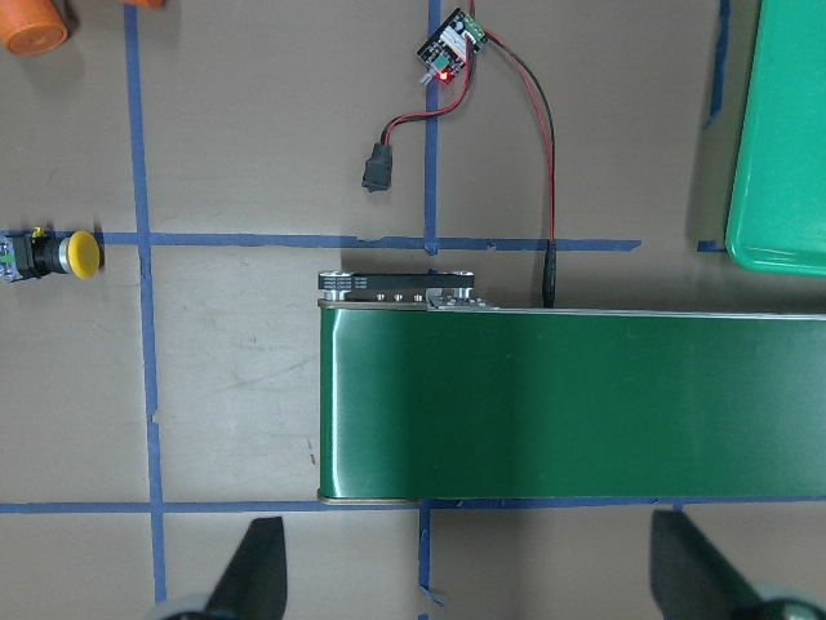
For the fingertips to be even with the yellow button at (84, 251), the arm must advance 32.0 centimetres.
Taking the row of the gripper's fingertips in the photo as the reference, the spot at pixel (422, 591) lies below it.
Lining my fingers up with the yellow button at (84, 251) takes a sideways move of 27.7 centimetres left.
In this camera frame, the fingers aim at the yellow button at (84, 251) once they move up.
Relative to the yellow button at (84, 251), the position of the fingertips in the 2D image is lower.
